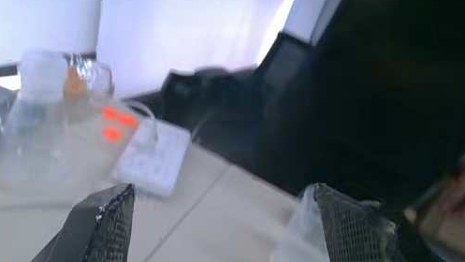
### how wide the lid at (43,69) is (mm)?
52

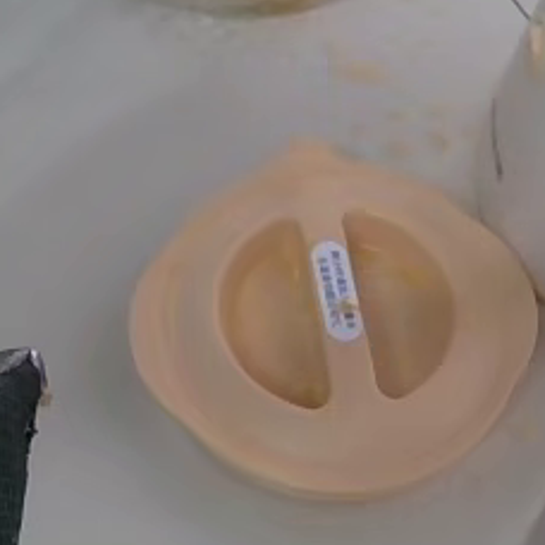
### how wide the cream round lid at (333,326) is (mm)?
117

